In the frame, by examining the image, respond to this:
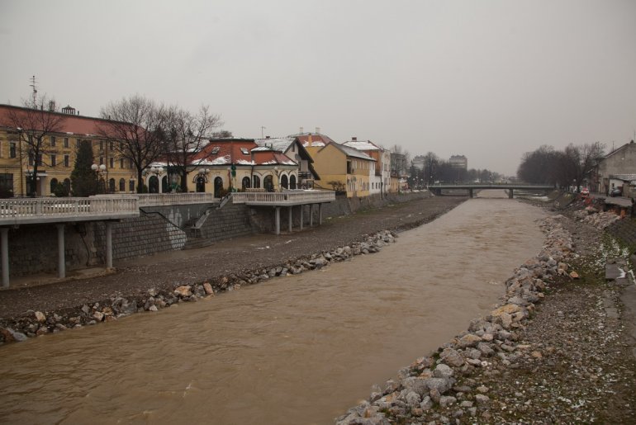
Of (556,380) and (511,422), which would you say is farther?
(556,380)

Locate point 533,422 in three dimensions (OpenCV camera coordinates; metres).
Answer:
(3.56, 3.47, 7.75)

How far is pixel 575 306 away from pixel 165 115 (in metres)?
36.2

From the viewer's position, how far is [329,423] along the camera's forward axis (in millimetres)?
9070

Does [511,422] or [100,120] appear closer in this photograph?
[511,422]

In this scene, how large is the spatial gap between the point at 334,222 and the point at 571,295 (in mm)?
31045

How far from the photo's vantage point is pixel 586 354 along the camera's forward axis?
10.5 metres

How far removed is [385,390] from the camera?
9.67 m

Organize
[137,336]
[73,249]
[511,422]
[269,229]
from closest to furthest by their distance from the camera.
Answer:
[511,422]
[137,336]
[73,249]
[269,229]

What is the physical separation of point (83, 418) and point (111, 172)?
50554mm

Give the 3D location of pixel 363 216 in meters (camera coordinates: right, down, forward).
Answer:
(5.29, 0.48, 54.06)

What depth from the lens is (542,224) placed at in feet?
149

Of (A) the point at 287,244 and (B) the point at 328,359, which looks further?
(A) the point at 287,244

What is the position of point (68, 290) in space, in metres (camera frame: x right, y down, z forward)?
(-9.16, 2.88, 17.19)

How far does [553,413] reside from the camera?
800 cm

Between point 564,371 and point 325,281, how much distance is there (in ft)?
40.7

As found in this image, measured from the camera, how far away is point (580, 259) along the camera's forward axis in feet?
75.6

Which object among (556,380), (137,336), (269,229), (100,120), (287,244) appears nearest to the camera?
(556,380)

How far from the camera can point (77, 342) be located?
43.3 ft

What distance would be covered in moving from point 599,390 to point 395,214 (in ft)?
162

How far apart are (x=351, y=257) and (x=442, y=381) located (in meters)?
18.3

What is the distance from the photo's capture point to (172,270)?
834 inches

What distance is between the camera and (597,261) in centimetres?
2214
